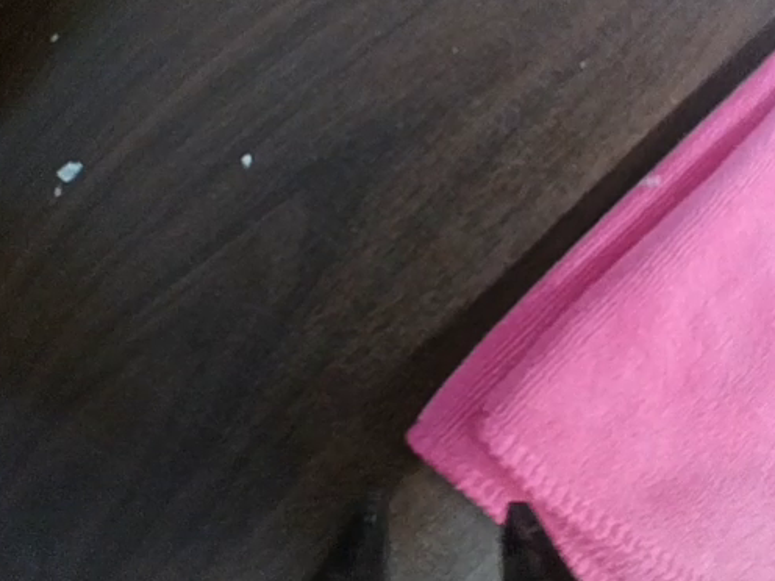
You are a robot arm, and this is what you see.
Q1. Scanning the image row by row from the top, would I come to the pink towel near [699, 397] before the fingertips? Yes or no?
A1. Yes.

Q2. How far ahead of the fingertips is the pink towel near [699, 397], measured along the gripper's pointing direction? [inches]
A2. Around 1.1 in.

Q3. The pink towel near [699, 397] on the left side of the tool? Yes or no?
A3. No.

